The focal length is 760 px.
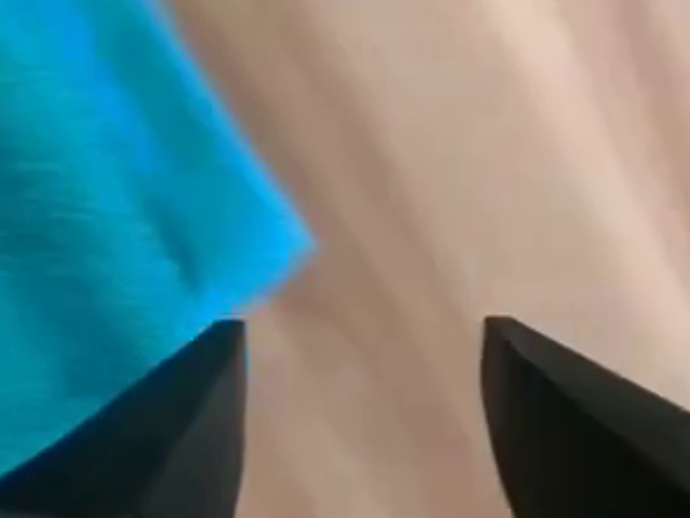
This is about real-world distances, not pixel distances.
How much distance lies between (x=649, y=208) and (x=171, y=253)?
109 millimetres

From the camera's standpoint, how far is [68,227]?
145 mm

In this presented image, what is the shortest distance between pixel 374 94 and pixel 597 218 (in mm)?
60

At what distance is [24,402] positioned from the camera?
0.148m

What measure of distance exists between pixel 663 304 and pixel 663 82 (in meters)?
0.051

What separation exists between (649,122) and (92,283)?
0.418 feet

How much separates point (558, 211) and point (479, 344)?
0.035m

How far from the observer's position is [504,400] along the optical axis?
0.098 meters

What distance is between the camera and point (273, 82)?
152 mm

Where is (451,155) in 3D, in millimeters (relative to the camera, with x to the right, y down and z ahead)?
(23, -22, 164)

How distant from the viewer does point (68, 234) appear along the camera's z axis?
14.5 centimetres

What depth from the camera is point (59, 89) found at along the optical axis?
0.140 metres

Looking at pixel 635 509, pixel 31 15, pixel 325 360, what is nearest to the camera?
pixel 635 509

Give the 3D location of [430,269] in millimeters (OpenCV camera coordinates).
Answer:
(18, 2, 166)

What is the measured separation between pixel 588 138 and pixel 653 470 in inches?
4.62

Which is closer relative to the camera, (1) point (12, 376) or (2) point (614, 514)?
(2) point (614, 514)

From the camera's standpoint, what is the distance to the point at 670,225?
18.0cm

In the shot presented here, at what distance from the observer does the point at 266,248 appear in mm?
156

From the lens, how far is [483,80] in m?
0.163

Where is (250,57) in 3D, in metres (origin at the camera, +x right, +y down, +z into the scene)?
(-0.019, -0.041, 0.150)

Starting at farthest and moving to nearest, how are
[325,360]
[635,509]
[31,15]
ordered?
[325,360], [31,15], [635,509]

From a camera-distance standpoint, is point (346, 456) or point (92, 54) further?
point (346, 456)

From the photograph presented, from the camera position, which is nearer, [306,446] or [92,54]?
[92,54]
